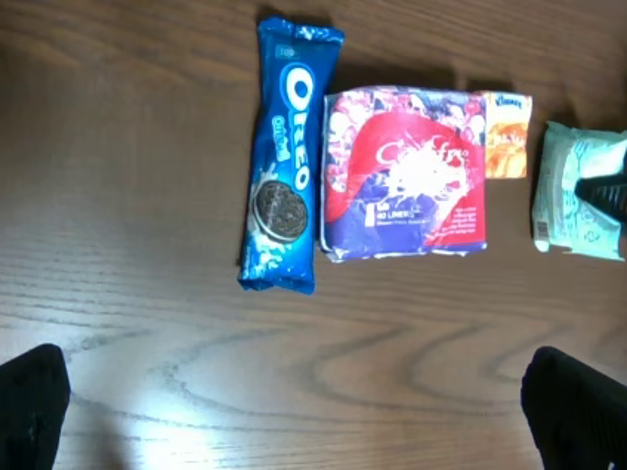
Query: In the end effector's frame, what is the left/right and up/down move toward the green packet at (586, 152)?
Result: Move 26.1 centimeters right and 7.3 centimeters down.
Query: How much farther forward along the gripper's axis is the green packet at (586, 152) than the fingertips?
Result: About 33.1 centimeters.
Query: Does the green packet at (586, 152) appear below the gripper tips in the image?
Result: No.
